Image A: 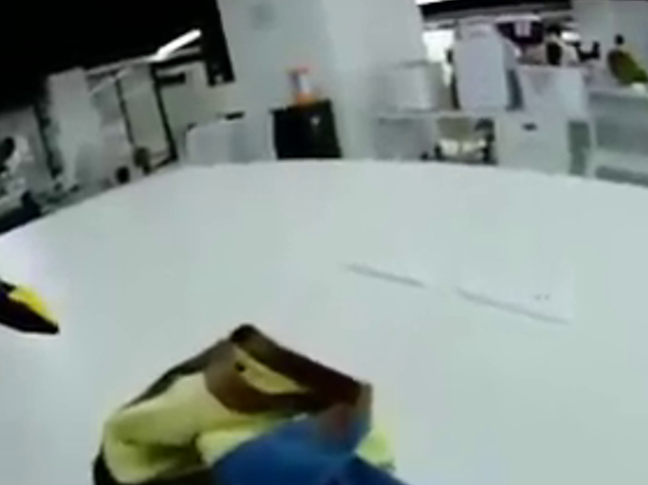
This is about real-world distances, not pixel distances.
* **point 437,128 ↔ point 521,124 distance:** 1.05 m
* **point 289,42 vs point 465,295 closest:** Point 465,295
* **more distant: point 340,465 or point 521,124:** Point 521,124
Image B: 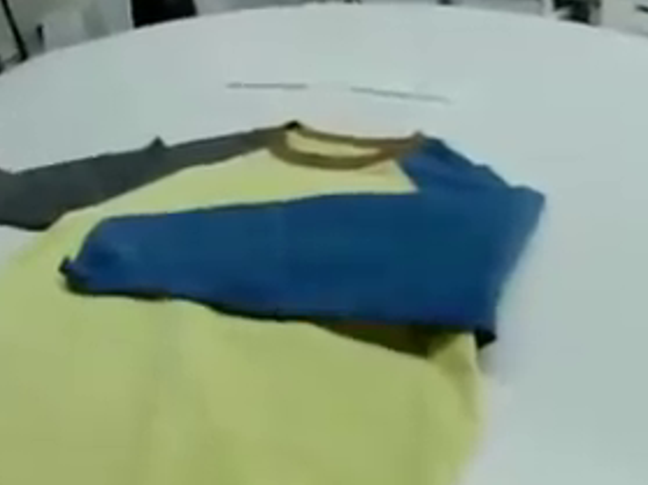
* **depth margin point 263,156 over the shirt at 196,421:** 0.21 m
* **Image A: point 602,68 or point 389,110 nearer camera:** Point 389,110
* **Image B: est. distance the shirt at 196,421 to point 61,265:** 0.18 m
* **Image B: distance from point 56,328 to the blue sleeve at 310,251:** 0.16 m
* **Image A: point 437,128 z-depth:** 3.20 m
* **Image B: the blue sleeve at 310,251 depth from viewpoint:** 0.28 m
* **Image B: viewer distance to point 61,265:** 0.31 m
